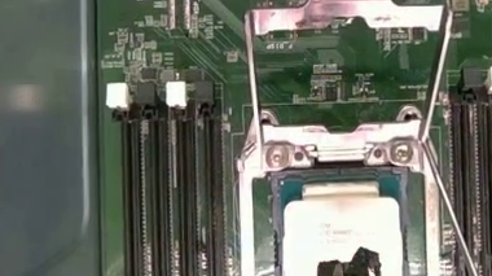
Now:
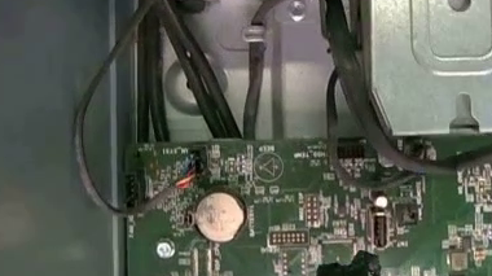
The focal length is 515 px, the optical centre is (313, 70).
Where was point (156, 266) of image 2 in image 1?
[128, 9]
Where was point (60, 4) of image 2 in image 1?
out of view
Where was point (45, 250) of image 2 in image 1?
out of view
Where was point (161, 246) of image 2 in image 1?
out of view
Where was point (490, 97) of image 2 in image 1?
out of view
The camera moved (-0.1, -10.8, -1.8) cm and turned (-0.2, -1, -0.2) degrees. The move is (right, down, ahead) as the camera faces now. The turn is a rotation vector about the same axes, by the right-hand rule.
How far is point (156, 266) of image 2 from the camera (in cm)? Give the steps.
Match in image 1: (128, 9)
Lens distortion: small
Without the rotation = (128, 9) rotated by (0.2, 1, 0.2) degrees = (138, 7)
Shift in y = 7 − 266 = -259 px
Pixels from centre = 7 − 70 = -63 px
Depth = (focal length × move down − pixels from centre × move ahead) / shift = (515 × (-10.8) − (-63) × (-1.8)) / (-259) = (-5562 − 113.4) / (-259) = -5675.4 / (-259) = 21.9 cm
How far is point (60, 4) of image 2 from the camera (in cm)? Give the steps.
Match in image 1: out of view, so can't triangulate
Depth by eye ≈ 17.0 cm
